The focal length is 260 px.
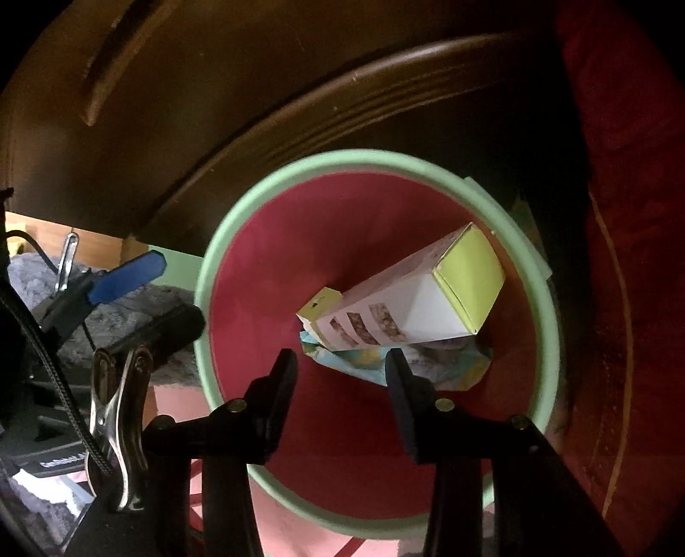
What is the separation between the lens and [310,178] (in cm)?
16.6

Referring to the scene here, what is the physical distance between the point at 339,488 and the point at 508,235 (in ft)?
0.62

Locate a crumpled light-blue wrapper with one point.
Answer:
(368, 360)

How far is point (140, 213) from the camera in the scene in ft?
0.61

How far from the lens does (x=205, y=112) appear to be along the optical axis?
115mm

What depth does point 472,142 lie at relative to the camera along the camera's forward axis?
6.75 inches

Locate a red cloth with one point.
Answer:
(621, 214)

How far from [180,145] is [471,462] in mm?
219

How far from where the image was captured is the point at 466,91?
0.397 feet

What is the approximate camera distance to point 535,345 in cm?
10.7

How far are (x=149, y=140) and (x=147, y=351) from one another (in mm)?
138

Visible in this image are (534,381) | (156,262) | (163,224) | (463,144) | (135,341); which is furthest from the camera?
(163,224)

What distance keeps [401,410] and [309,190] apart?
0.494 ft

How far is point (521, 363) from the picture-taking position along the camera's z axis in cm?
12.1

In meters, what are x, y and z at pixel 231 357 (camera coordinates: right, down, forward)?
(-0.094, 0.060, 0.201)

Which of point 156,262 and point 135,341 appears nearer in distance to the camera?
point 135,341

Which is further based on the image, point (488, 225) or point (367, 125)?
point (367, 125)

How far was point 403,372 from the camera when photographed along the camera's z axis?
9.4cm

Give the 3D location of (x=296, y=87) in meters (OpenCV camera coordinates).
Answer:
(-0.027, -0.114, 0.116)
